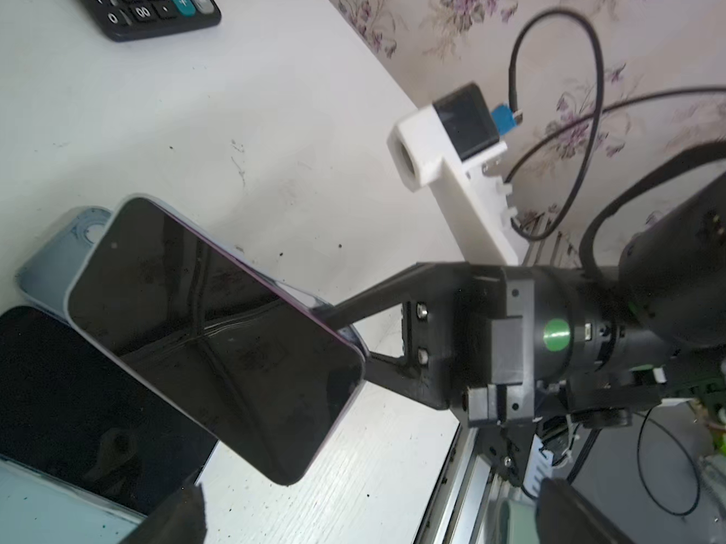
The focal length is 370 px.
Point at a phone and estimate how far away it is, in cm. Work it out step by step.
Position in the image: (216, 338)
Edges: (96, 245), (332, 427)
Apparent span = √((332 − 96)² + (427 − 245)²) = 298 px
True span ≈ 13.3 cm
Distance = focal length × true span ÷ apparent span = 370 × 13.3 ÷ 298 = 16.5 cm
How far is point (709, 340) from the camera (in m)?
0.156
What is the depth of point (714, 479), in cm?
64.1
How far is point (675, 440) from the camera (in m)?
0.625
